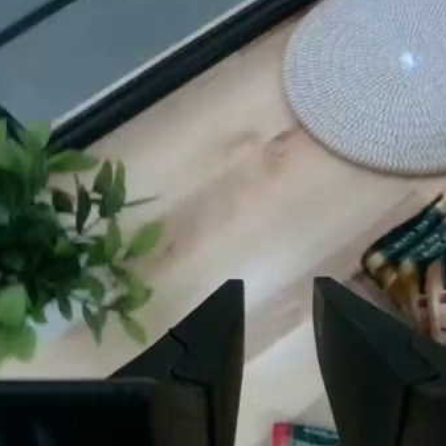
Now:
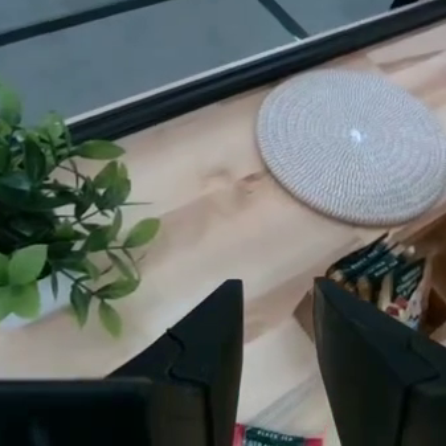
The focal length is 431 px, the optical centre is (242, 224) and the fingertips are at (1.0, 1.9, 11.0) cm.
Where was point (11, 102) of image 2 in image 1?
out of view
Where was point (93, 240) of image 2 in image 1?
[95, 254]
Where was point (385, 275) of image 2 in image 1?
[434, 258]
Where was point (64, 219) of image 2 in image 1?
[67, 233]
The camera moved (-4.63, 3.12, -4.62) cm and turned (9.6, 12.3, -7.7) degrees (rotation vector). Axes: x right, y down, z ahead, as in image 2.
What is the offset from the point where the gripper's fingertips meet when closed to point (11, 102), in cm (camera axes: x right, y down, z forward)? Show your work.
In image 1: out of view, so can't triangulate
Estimated depth ~ 23.8 cm
Right of the camera ~ -12.9 cm
Down from the camera ~ -6.8 cm
From the fingertips = (right, down, depth) - fingertips = (-12.9, -6.8, 23.8) - (1.0, 1.9, 11.0) = (-13.9, -8.7, 12.8) cm
If I closed now, would that point be between the fingertips? no
